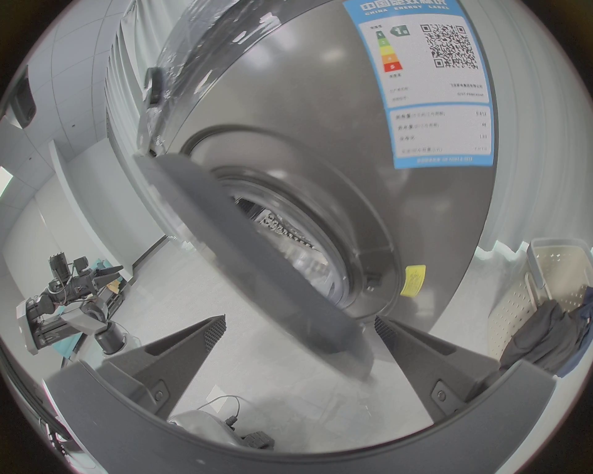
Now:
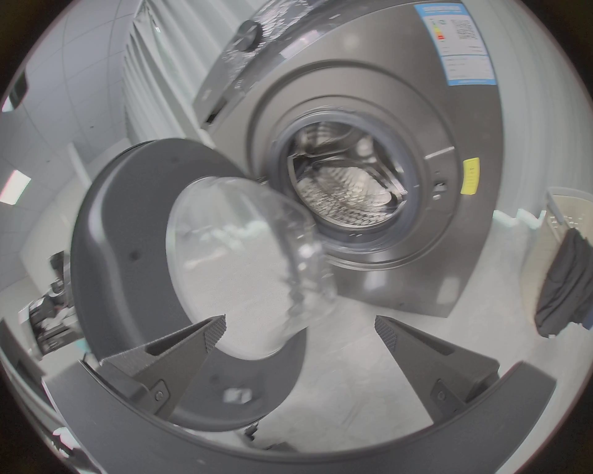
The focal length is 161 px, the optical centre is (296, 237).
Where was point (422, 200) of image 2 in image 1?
[353, 288]
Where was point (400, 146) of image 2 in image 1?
[323, 235]
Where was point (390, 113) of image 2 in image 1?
[307, 195]
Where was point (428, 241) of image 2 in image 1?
[365, 318]
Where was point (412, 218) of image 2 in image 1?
[344, 299]
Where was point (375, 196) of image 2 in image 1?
hidden
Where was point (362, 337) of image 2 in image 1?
[314, 375]
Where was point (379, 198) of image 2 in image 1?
hidden
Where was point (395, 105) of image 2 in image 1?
[313, 186]
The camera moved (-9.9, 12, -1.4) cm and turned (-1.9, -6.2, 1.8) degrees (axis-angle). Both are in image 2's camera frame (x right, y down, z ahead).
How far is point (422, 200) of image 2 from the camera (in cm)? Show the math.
In image 1: (353, 288)
Lens distortion: too large to triangulate
Depth ≈ 21.6 cm
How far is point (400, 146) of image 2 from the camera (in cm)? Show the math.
In image 1: (323, 235)
Lens distortion: too large to triangulate
Depth ≈ 18.5 cm
